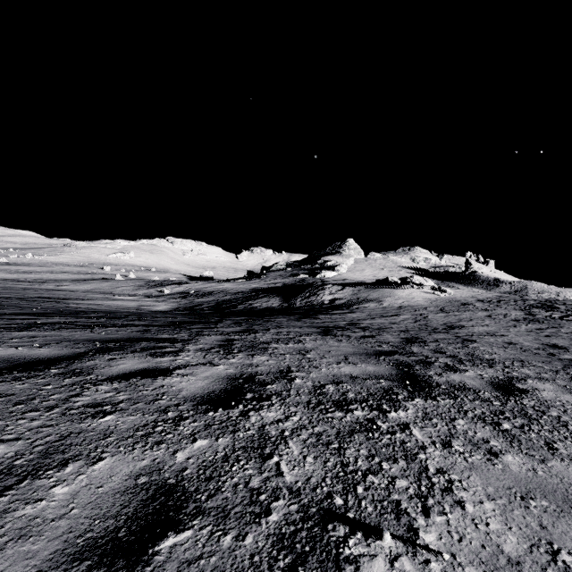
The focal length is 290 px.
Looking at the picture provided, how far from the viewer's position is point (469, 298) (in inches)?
1007

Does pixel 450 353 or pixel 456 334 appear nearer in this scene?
pixel 450 353

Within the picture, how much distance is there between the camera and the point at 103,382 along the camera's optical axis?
258 centimetres

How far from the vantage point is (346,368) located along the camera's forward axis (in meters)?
3.78

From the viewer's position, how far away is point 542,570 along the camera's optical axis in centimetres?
104

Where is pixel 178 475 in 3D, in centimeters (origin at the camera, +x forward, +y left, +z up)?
(141, 53, -94)

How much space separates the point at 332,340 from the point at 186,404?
437cm

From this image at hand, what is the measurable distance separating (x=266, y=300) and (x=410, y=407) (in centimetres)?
2464

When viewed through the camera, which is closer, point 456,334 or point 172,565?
point 172,565

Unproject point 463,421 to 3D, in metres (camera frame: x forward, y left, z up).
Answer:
(2.35, -1.46, -1.11)

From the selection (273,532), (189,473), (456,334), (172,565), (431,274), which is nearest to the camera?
(172,565)

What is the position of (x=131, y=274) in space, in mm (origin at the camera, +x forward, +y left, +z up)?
(73812, 39790, 2883)

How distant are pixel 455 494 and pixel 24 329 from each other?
649 centimetres

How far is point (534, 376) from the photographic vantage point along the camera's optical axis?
13.6 ft

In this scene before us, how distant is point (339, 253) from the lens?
73500mm

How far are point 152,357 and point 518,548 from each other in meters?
3.54

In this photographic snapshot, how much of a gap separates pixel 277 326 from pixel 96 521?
7.39 meters

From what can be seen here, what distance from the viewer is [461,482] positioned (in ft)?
5.03

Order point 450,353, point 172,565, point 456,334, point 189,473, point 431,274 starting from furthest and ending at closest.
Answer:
1. point 431,274
2. point 456,334
3. point 450,353
4. point 189,473
5. point 172,565

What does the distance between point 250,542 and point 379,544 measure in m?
0.49

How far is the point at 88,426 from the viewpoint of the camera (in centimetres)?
181

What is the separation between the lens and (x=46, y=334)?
181 inches

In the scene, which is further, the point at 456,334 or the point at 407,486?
the point at 456,334
